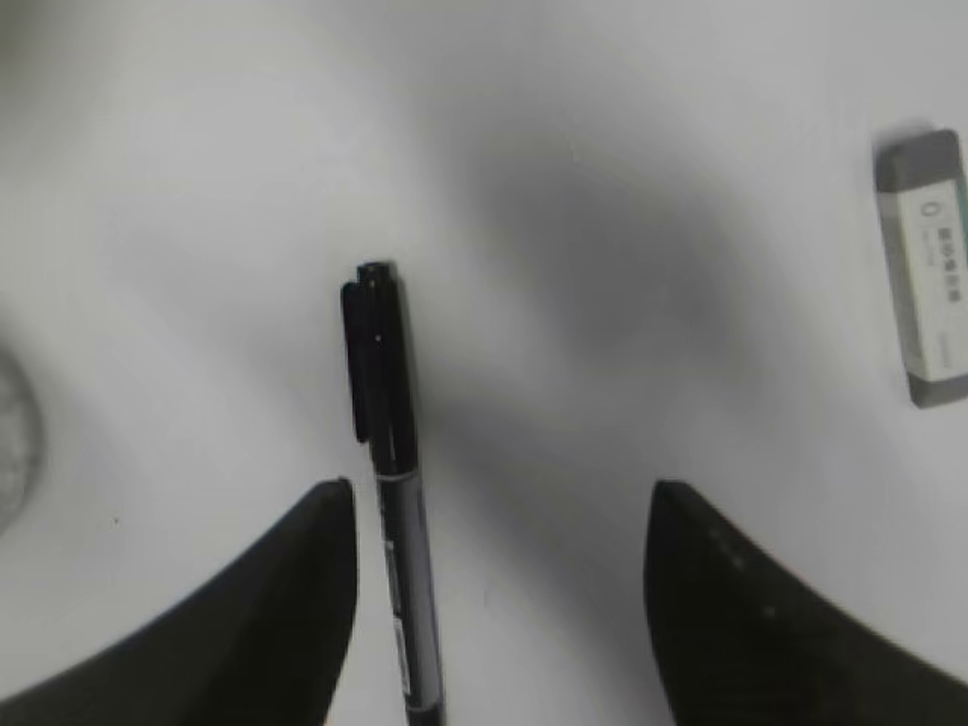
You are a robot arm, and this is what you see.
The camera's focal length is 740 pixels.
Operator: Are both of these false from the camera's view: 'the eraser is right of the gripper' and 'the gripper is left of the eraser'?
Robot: no
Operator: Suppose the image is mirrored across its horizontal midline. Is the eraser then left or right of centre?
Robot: right
